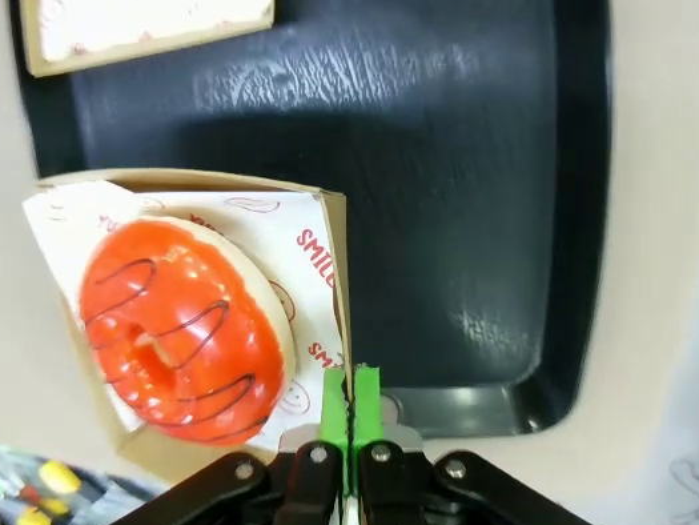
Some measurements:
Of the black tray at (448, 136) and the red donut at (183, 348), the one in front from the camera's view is the red donut.
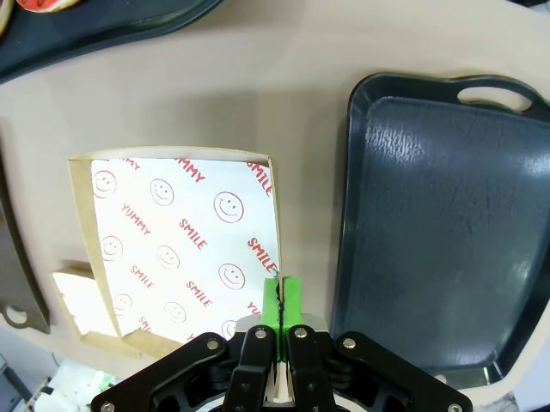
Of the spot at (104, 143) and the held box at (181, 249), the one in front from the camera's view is the held box at (181, 249).
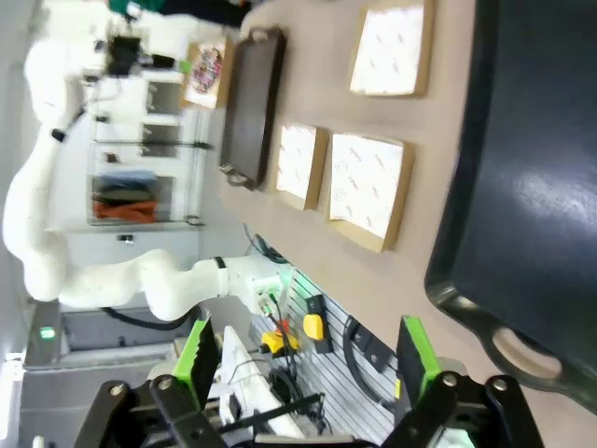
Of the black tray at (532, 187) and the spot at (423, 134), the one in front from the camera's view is the black tray at (532, 187).
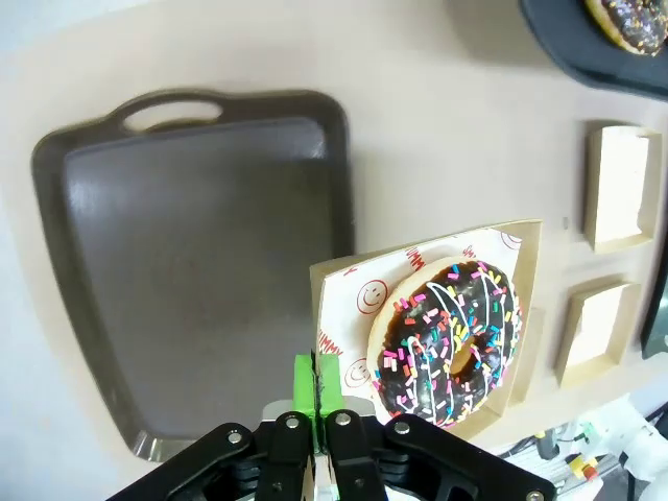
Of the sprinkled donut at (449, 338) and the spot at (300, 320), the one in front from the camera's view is the sprinkled donut at (449, 338).
